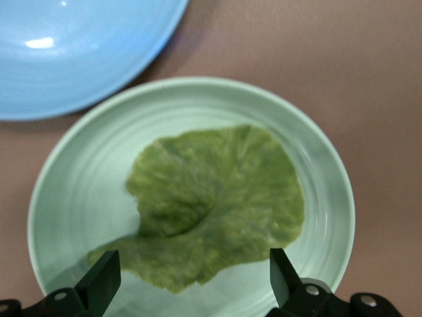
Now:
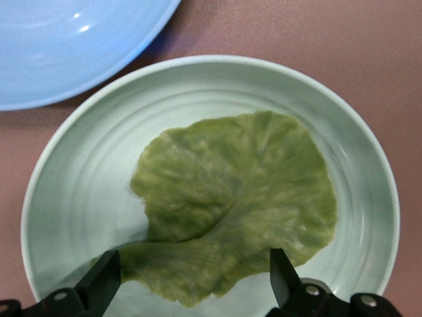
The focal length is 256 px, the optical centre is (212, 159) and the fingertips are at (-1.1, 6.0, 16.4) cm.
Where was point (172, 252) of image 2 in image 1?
[160, 246]
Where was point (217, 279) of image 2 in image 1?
[200, 268]
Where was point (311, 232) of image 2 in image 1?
[282, 229]
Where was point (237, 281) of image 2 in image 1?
[218, 271]
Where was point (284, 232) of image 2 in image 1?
[259, 228]
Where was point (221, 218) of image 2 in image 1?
[205, 215]
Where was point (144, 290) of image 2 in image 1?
[135, 279]
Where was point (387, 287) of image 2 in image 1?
[344, 275]
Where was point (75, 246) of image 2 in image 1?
[74, 238]
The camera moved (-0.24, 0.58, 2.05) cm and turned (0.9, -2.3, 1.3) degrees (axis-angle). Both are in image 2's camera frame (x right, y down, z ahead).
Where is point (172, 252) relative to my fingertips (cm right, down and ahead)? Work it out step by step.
Match in image 1: (160, 246)
Lens distortion: small
With the camera's turn undone = (160, 246) rotated by (-0.9, 2.3, -1.3) degrees = (172, 251)
Shift in y = 251 - 252 = -1 px, too small to triangulate
Depth by eye ≈ 14.2 cm
Right of the camera = (x - centre x) * depth / focal length = (172 - 212) * 14.2 / 256 = -2.2 cm
Down from the camera = (y - centre y) * depth / focal length = (252 - 159) * 14.2 / 256 = 5.2 cm
From the fingertips = (right, down, depth) - fingertips = (-2.2, 5.2, 14.2) - (-1.1, 6.0, 16.4) = (-1.1, -0.8, -2.2) cm
Between the fingers? maybe
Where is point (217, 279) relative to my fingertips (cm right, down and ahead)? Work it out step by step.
Match in image 1: (200, 268)
Lens distortion: small
With the camera's turn undone = (200, 268) rotated by (-0.9, 2.3, -1.3) degrees = (213, 273)
Shift in y = 273 - 279 = -6 px, too small to triangulate
Depth by eye ≈ 14.5 cm
Right of the camera = (x - centre x) * depth / focal length = (217 - 212) * 14.5 / 256 = 0.3 cm
Down from the camera = (y - centre y) * depth / focal length = (279 - 159) * 14.5 / 256 = 6.8 cm
From the fingertips = (right, down, depth) - fingertips = (0.3, 6.8, 14.5) - (-1.1, 6.0, 16.4) = (1.4, 0.8, -1.9) cm
Between the fingers? yes
